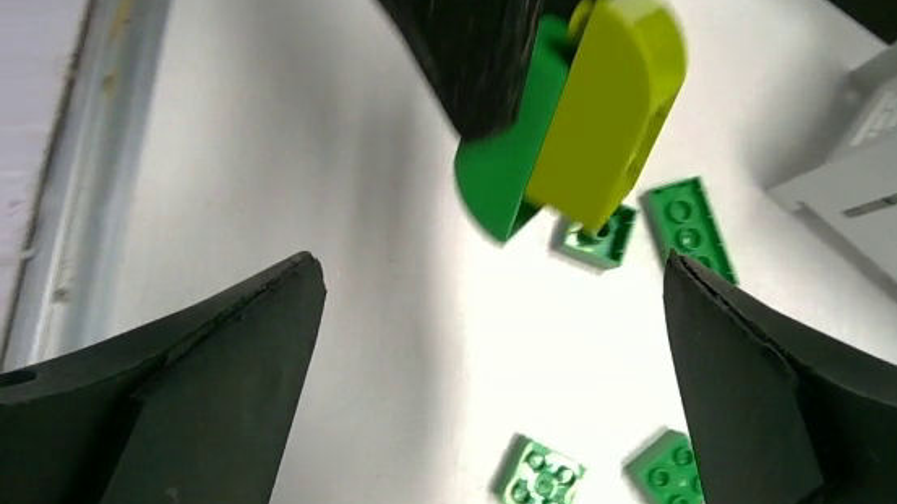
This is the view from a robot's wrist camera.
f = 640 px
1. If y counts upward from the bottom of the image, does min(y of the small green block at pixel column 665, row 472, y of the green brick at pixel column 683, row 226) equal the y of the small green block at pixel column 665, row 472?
yes
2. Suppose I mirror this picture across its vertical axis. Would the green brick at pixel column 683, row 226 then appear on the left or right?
left
